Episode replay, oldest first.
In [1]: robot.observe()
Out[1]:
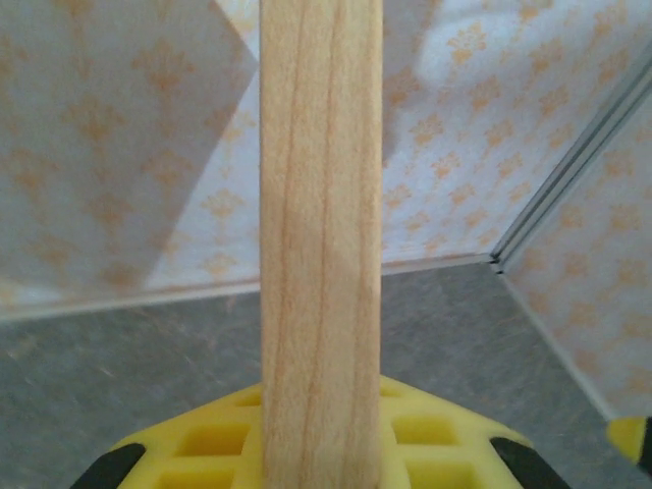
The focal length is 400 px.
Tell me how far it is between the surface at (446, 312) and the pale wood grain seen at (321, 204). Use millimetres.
728

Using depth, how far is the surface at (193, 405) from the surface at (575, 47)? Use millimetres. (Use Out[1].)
719

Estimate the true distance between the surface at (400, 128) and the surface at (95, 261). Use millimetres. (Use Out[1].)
465

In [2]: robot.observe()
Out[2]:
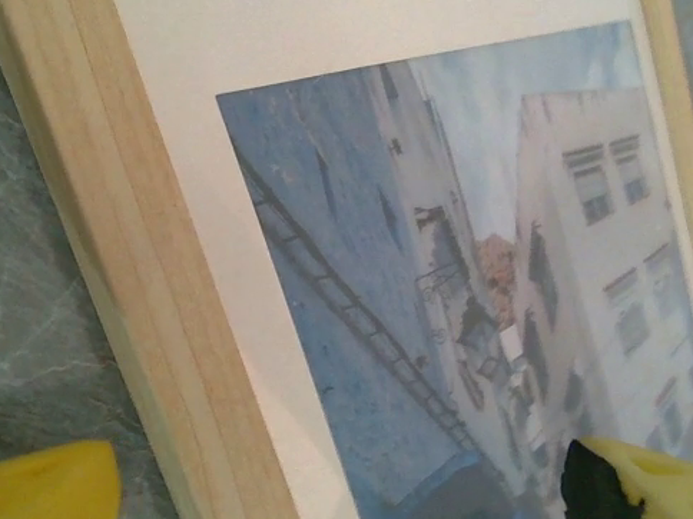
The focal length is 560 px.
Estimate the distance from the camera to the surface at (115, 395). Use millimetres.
119

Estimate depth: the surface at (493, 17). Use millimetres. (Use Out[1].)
487

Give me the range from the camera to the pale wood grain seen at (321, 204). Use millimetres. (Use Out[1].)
57

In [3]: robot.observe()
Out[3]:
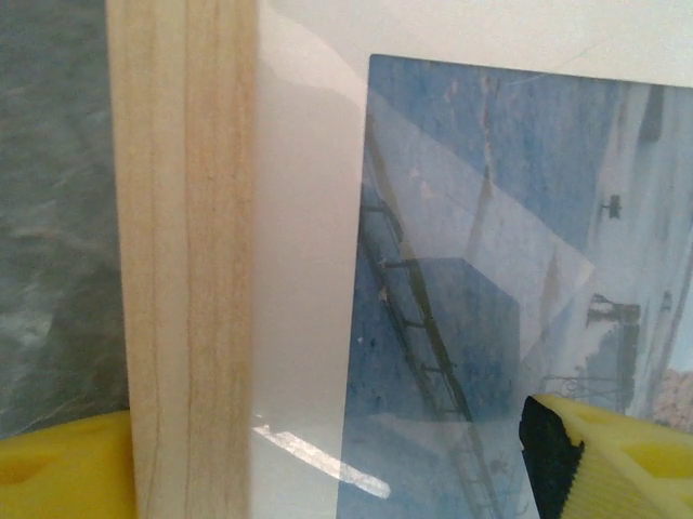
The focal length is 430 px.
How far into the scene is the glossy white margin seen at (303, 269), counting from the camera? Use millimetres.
87

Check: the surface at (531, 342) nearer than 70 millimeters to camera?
no

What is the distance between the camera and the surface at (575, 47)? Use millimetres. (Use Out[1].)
562

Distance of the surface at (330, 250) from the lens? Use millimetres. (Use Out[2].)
161

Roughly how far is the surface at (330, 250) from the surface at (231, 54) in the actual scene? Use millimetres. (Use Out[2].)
59

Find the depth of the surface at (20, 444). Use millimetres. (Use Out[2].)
107

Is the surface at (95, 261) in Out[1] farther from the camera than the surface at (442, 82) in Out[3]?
yes

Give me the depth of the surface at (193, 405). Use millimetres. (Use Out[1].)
517

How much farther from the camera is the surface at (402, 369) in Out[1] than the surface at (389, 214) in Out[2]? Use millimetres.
451

